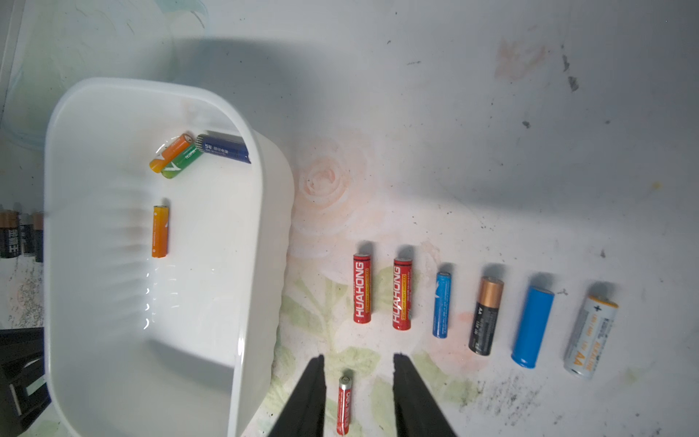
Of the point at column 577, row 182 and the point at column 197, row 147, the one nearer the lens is the point at column 577, row 182.
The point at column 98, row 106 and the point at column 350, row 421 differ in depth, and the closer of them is the point at column 98, row 106.
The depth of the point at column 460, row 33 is 16 cm.
